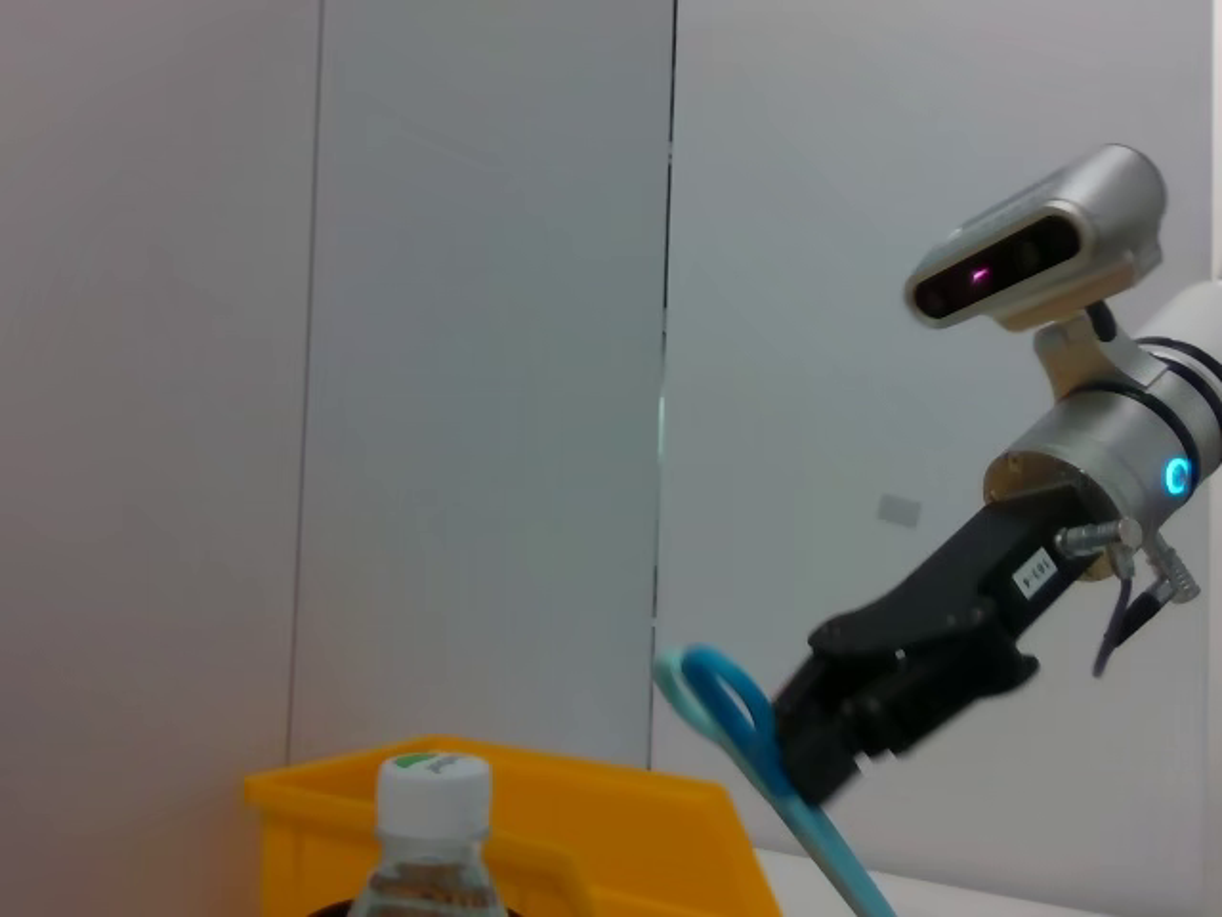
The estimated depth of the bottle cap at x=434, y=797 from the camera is 31.3 cm.
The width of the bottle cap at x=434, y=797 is 3.0 cm.
